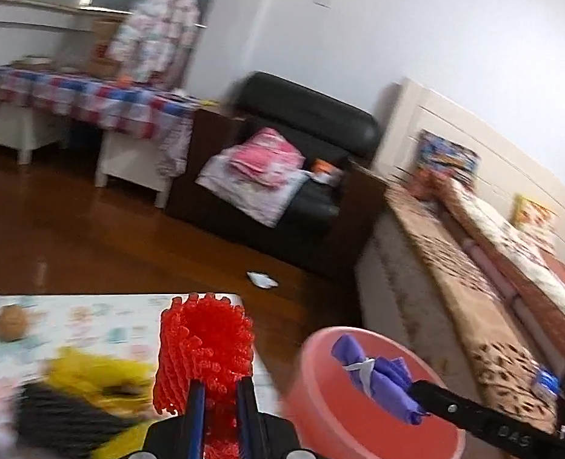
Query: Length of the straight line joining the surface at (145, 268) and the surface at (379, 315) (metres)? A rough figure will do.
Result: 0.87 m.
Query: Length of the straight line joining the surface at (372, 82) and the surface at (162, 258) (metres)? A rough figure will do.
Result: 1.61 m.
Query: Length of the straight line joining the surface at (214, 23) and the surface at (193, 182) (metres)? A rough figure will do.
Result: 1.06 m.
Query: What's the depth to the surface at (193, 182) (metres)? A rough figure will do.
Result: 1.67 m.
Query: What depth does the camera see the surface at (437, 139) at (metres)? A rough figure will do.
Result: 2.00 m.
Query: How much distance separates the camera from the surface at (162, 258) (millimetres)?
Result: 1422 mm.
